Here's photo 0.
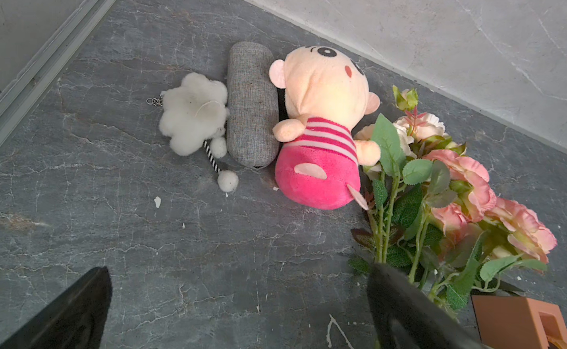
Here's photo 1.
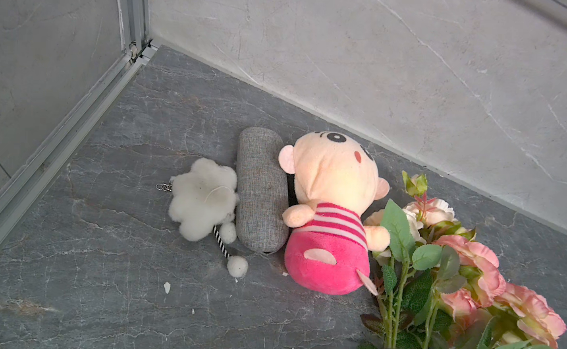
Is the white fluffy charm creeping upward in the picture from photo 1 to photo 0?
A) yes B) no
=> A)
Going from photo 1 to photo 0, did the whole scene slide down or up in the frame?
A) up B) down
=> A)
